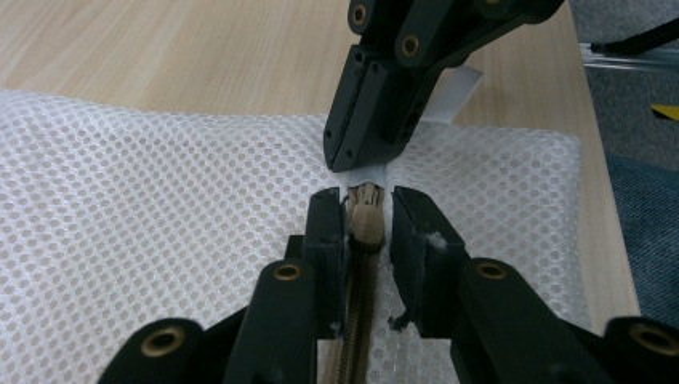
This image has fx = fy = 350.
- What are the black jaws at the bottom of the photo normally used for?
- They are used for gripping and holding objects.
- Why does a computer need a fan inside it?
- A fan moves hot air away so that the parts don't overheat.
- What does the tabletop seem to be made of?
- Wood or wood-look laminate
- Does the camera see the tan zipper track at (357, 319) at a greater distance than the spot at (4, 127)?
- No.
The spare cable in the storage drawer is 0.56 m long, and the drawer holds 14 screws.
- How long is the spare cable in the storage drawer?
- 0.56 m
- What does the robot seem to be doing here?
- It seems to be opening or closing a zipper on white mesh fabric.
